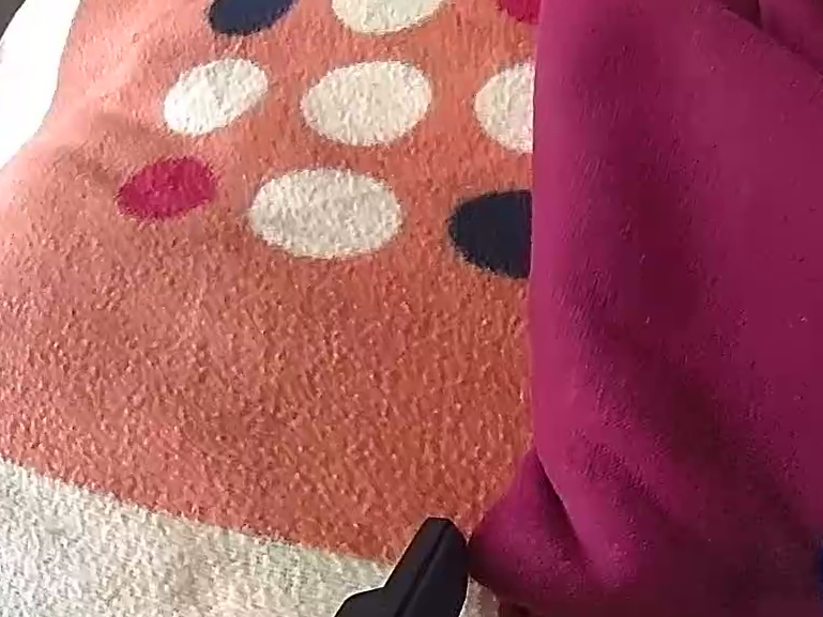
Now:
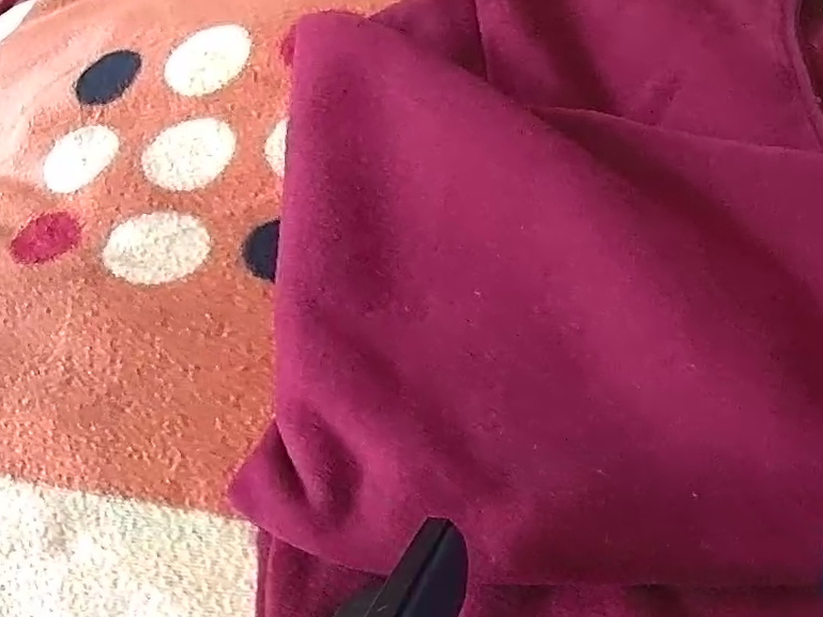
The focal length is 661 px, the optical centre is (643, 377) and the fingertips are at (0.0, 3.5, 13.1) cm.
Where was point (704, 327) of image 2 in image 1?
out of view
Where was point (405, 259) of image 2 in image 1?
[713, 268]
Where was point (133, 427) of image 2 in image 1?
[301, 448]
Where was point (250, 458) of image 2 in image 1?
[495, 506]
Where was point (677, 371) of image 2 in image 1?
out of view
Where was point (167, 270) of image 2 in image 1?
[343, 242]
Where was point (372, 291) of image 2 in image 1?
[676, 305]
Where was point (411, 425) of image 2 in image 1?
[736, 480]
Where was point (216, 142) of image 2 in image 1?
[405, 91]
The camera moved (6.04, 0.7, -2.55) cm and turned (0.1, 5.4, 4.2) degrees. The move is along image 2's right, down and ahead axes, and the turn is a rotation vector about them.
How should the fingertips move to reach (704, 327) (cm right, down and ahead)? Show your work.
Same point in image 1: out of view, so can't triangulate
Estimated depth ≈ 16.2 cm
Right of the camera = (x − centre x) × depth / focal length = (704 − 643) × 16.2 / 661 = 1.5 cm
Down from the camera = (y − centre y) × depth / focal length = (327 − 377) × 16.2 / 661 = -1.2 cm
Offset = (right, down, depth) − fingertips = (1.5, -1.2, 16.2) − (0.0, 3.5, 13.1) = (1.5, -4.7, 3.1) cm
If I closed now, would that point be between the fingertips? no
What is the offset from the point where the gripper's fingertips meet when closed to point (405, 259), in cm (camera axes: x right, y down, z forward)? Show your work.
Same point in image 1: (713, 268)
Lens distortion: small
Corrected for the turn = (713, 268) rotated by (-0.1, -5.4, -4.2) degrees = (642, 267)
Parallax in x = 642 − 405 = 237 px
Pixels from centre = 642 − 643 = -1 px
Depth = (focal length × move right − pixels from centre × move ahead) / parallax = (661 × 6.04 − (-1) × (-2.55)) / 237 = (3992.44 − 2.55) / 237 = 3989.89 / 237 = 16.8 cm
Right of the camera ≈ -6.4 cm
Down from the camera ≈ -3.2 cm
Offset = (right, down, depth) − fingertips = (-6.4, -3.2, 16.8) − (0.0, 3.5, 13.1) = (-6.4, -6.7, 3.7) cm
If I closed now, would that point be between the fingertips? no
